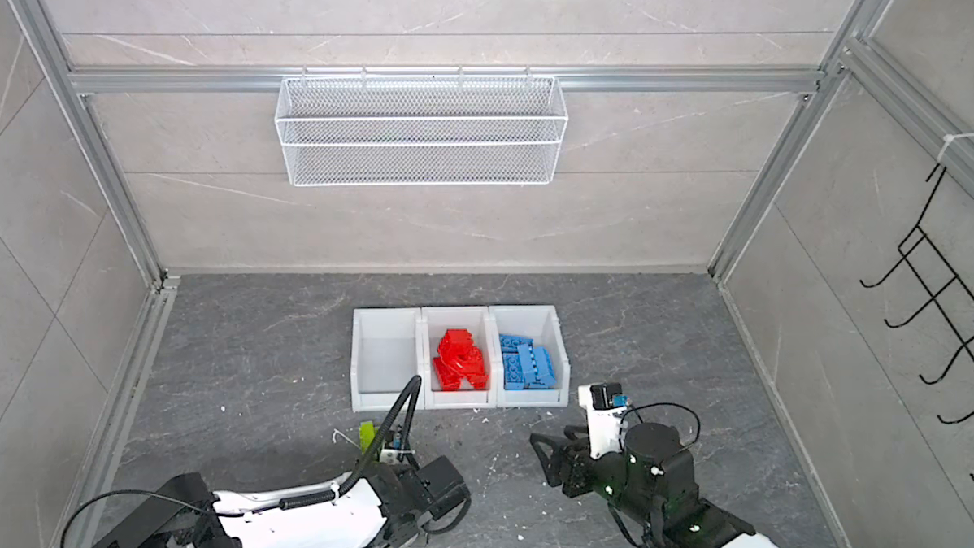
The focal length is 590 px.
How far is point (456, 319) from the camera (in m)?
1.064
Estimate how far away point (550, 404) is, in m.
1.017
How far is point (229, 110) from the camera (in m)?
0.987
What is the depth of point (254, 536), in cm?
47.5
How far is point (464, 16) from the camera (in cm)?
87.5
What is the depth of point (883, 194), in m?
0.865
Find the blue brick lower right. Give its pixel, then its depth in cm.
(528, 366), 101.3 cm
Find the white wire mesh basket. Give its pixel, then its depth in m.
(502, 137), 0.903 m
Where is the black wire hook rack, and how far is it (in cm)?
(918, 250), 79.1 cm
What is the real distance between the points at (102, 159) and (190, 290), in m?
0.294
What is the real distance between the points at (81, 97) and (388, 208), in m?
0.541
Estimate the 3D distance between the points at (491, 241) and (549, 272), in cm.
14.0
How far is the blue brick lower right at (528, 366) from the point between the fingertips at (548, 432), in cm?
18.9
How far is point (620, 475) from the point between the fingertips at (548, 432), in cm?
14.4
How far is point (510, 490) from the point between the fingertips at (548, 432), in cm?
14.5
